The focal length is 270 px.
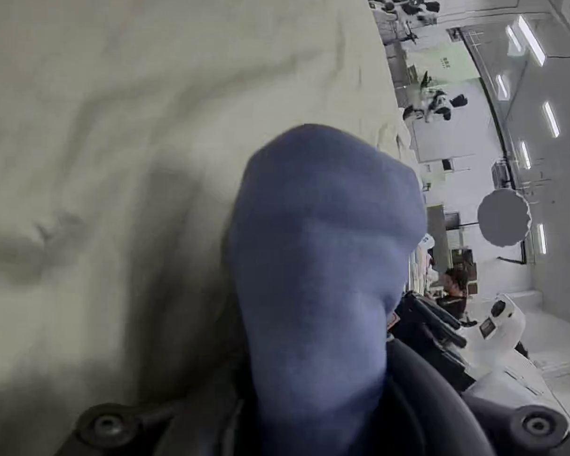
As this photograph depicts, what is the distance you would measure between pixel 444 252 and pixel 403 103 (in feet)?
8.837

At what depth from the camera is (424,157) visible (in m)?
4.319

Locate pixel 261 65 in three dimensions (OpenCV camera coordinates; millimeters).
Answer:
(-15, -88, 129)

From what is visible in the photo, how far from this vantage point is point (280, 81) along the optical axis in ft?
0.480

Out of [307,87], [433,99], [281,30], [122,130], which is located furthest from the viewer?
[433,99]

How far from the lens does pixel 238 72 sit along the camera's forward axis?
0.367 ft

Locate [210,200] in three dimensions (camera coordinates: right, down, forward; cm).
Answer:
(-2.8, -1.0, 9.7)

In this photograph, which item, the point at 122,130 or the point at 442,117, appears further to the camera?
the point at 442,117

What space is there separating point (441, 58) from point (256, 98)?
5885 millimetres

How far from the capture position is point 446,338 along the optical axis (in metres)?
0.172

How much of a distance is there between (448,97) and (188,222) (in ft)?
15.595

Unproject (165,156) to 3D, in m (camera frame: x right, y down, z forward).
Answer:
(-0.039, -0.022, 0.080)

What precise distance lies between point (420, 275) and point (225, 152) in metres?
0.729

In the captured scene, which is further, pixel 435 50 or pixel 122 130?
pixel 435 50

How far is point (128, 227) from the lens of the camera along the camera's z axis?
6.8cm

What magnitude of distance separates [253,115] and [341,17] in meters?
0.311

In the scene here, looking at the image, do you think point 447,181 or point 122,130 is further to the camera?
point 447,181

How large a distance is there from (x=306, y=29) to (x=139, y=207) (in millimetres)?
210

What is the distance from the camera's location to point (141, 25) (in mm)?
65

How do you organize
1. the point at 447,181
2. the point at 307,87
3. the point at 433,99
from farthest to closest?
the point at 447,181, the point at 433,99, the point at 307,87

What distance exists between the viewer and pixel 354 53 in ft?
1.099

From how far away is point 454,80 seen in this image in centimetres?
377.6

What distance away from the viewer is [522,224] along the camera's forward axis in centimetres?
264.2
